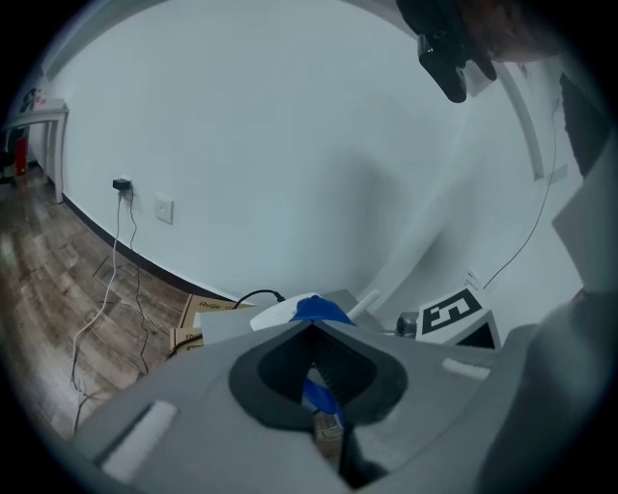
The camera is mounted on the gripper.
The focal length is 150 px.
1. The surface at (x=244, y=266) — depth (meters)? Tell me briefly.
About 0.50 meters from the camera.
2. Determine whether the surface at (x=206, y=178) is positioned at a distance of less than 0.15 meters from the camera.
no
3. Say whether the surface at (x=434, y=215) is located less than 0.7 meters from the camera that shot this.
yes
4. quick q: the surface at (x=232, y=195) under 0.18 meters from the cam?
no
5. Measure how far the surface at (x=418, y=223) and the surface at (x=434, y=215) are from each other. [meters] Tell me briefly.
Straight line: 0.06 meters.
